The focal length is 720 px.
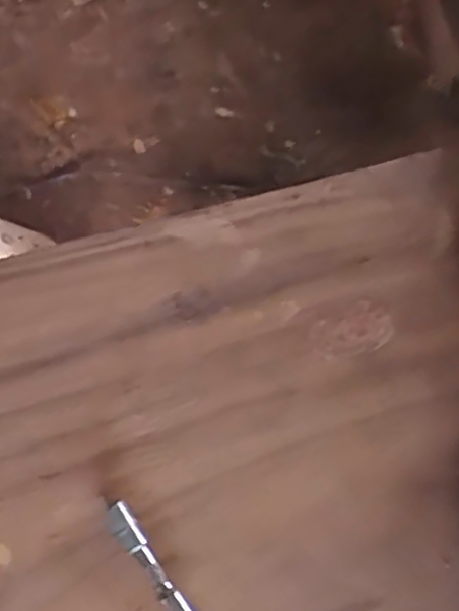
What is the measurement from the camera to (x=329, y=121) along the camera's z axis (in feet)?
3.734

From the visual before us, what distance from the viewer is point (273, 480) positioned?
347 millimetres

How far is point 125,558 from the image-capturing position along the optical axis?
31.8cm

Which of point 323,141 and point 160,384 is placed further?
point 323,141

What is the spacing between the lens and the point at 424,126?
91.0cm

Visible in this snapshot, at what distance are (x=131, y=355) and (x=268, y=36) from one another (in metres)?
1.049

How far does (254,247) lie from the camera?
0.373 metres

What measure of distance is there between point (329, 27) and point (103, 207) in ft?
1.512

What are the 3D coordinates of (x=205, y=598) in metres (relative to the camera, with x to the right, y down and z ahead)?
(-0.011, 0.135, 0.323)

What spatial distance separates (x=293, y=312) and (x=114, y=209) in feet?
2.499

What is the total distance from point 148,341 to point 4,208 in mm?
781

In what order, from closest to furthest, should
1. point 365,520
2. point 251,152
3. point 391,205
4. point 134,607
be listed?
point 134,607 → point 365,520 → point 391,205 → point 251,152

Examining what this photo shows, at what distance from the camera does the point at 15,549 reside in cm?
31.4

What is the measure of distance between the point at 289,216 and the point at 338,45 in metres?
0.854

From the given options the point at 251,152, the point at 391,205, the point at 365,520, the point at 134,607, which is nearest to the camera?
the point at 134,607

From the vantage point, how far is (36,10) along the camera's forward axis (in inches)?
46.08

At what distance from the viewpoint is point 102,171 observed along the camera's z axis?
1.093 meters

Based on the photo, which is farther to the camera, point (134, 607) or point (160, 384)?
point (160, 384)

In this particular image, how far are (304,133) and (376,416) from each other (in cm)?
86.6

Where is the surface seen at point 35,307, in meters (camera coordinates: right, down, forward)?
(-0.098, 0.001, 0.352)

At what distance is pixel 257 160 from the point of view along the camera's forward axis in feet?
3.588

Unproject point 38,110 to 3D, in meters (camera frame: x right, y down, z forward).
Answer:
(-0.300, -0.305, 1.112)

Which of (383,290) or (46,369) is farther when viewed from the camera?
(383,290)
